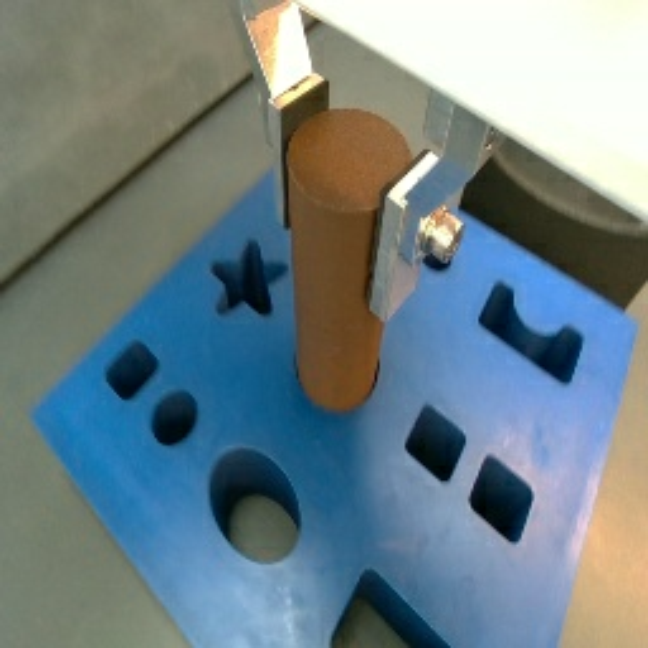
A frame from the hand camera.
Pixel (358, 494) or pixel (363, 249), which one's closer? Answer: pixel (363, 249)
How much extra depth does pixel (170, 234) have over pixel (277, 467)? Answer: 13.4 cm
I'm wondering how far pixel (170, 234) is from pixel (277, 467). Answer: 19.6 cm
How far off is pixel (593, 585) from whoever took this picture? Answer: 20.1 cm
